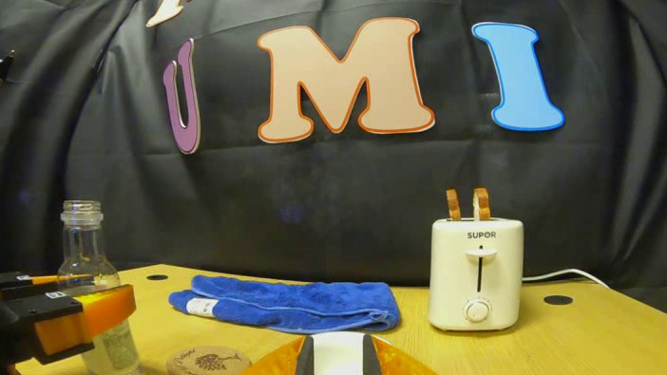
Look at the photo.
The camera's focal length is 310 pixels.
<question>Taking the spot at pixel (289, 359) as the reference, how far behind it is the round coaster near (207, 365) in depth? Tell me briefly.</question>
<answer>I'd say 5.9 in.</answer>
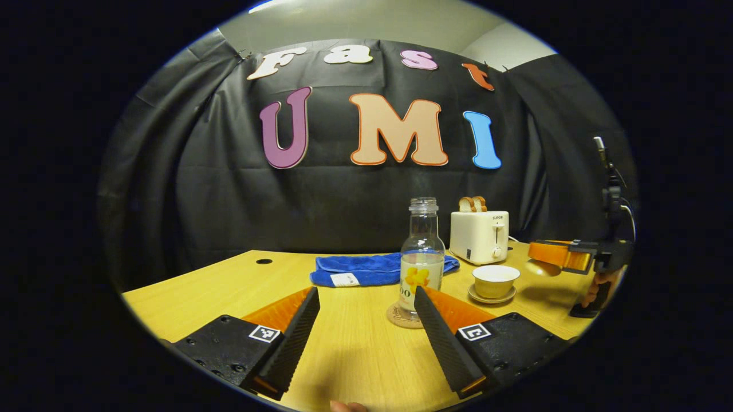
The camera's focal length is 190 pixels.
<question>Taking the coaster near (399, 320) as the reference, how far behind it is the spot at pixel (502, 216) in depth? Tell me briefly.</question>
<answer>I'd say 6.6 in.</answer>
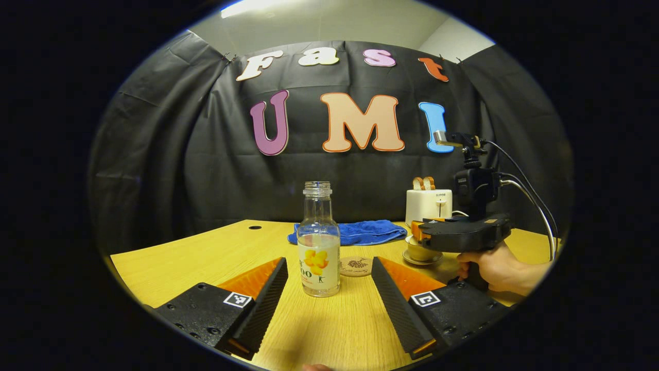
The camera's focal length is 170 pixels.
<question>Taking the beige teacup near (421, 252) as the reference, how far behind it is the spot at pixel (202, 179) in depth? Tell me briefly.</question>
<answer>I'd say 15.7 in.</answer>
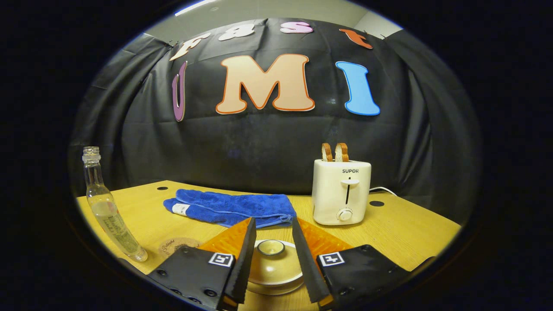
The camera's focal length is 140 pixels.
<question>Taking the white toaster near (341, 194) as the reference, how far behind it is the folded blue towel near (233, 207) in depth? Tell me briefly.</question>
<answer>I'd say 2.8 in.</answer>
